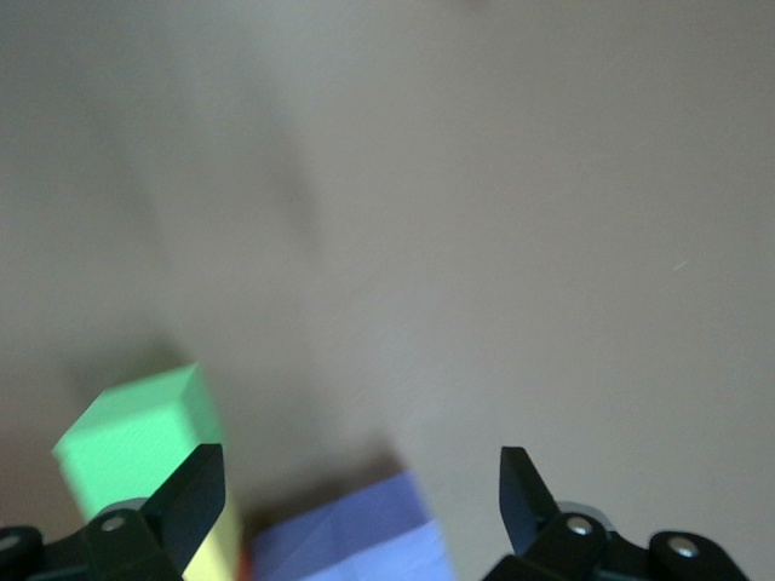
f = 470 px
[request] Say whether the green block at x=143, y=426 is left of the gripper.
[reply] Yep.
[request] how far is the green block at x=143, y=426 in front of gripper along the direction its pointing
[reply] About 0.072 m, forward only.
